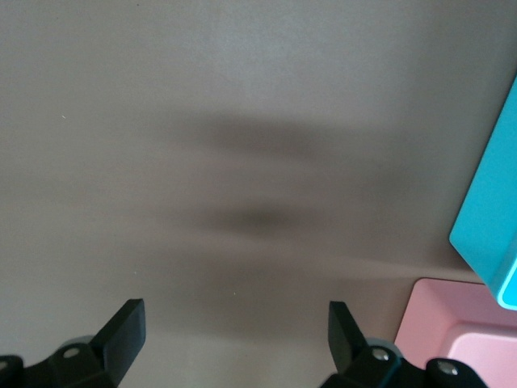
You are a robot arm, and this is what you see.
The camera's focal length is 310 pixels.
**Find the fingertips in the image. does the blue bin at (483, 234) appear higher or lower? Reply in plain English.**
In the image, the blue bin at (483, 234) appears higher than the fingertips.

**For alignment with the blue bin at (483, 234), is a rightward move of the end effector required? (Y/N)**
Y

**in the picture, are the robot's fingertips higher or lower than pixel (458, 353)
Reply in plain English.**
In the picture, the robot's fingertips appear higher than pixel (458, 353).

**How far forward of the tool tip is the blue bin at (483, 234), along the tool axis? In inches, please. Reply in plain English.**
Counting only the direction the gripper points, the blue bin at (483, 234) is ahead of the jaw tips by 5 inches.

